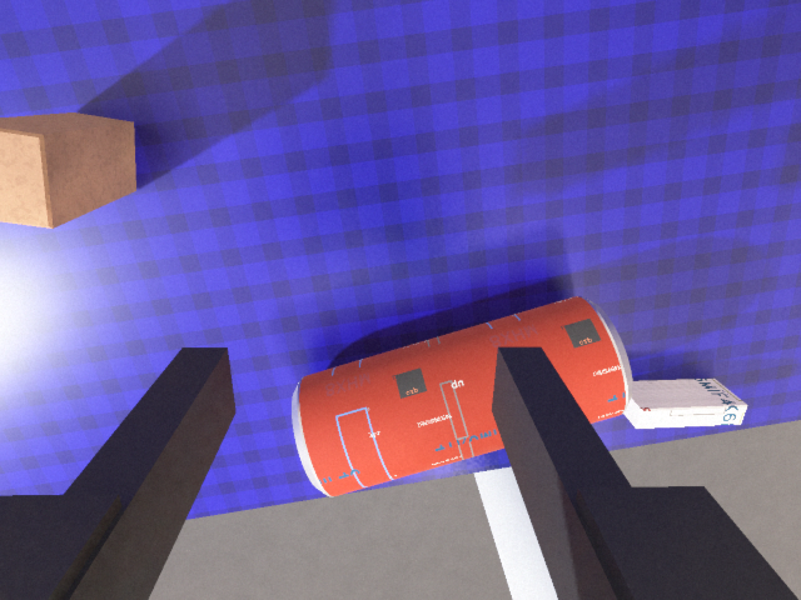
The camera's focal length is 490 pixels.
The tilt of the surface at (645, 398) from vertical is 0 degrees.
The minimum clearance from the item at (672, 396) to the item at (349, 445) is 2.1 centimetres.
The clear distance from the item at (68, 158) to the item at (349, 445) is 9.8 centimetres.
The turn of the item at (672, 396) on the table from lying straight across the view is 1 degree.
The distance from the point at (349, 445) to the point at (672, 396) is 16.0 centimetres.
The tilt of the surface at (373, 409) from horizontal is 44 degrees.
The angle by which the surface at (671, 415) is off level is 3 degrees.
